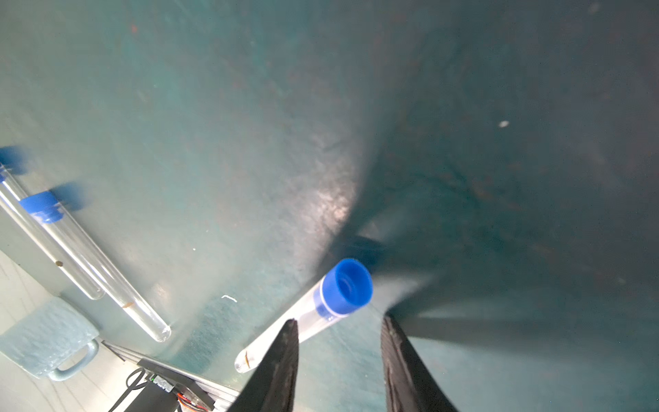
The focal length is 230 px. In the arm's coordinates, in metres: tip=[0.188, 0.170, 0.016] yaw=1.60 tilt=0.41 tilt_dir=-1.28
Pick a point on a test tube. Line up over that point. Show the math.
Test tube: at (97, 271)
Where the gripper would land: (346, 311)
Error right in the picture ≈ -0.218 m
Error up in the picture ≈ -0.058 m (measured in the arm's xy plane; from this camera angle, the point appears above the landing spot)
Picture right, in the arm's axes = (cos(yaw), sin(yaw)) = (cos(1.60), sin(1.60)) = (-0.029, 1.000)
Picture up, in the arm's axes = (-sin(yaw), cos(yaw)) = (-1.000, -0.029)
Move = error right * picture right + error up * picture up = -0.218 * (-0.029, 1.000) + (-0.058) * (-1.000, -0.029) = (0.064, -0.216) m
Target = tip + move = (0.188, 0.170) + (0.064, -0.216) = (0.252, -0.046) m
Length of the move = sqrt(0.064^2 + (-0.216)^2) = 0.225 m
Lined up already (within 0.02 m)? 0.225 >= 0.02, so no
